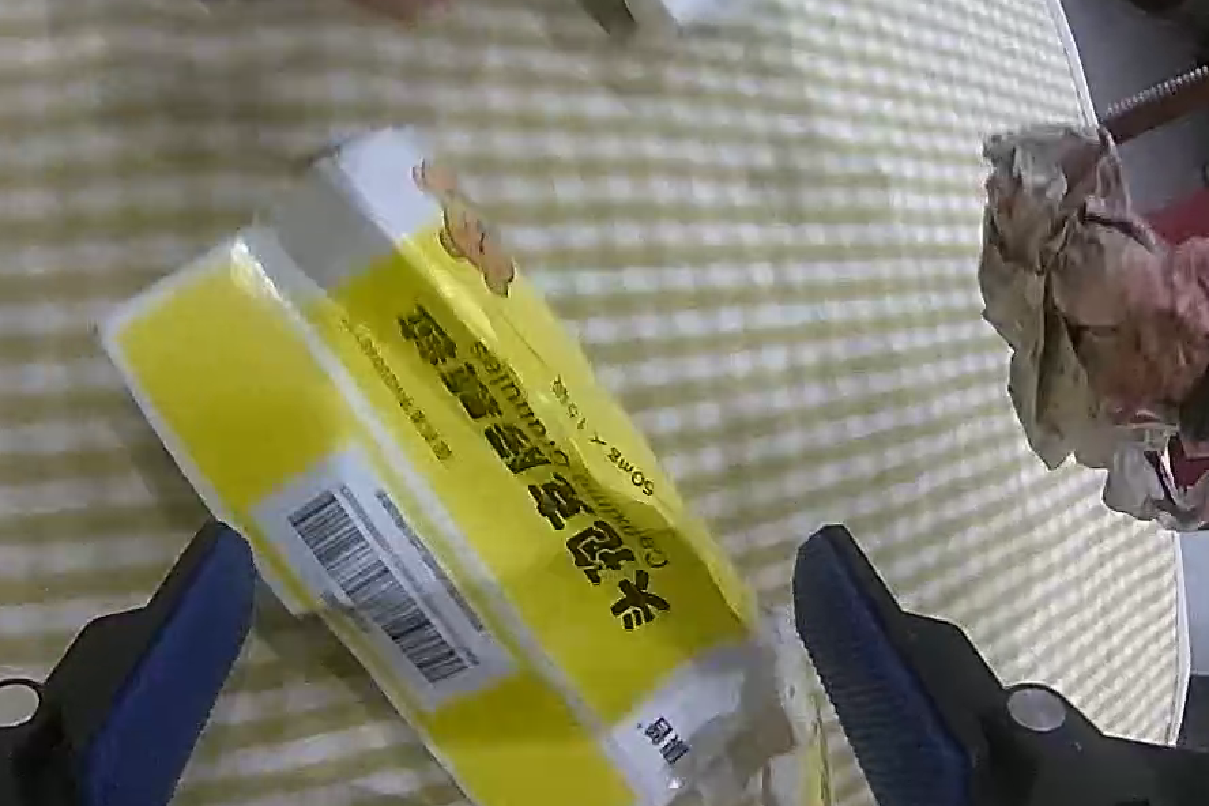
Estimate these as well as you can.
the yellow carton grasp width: 1.9 inches
